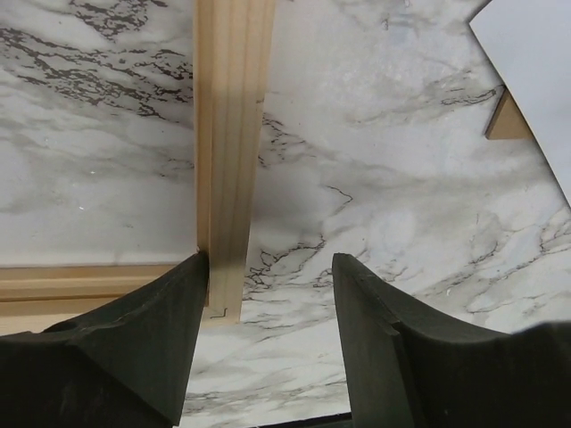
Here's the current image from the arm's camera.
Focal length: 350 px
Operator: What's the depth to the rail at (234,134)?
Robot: 11.0 cm.
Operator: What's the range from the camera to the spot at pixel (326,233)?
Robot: 16.3 cm.
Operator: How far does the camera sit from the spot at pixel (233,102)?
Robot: 10.4 cm.
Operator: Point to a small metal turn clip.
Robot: There isn't a small metal turn clip in this view.
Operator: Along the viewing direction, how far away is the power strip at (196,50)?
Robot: This photo doesn't show any power strip.
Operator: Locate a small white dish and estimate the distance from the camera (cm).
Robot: I don't see a small white dish.
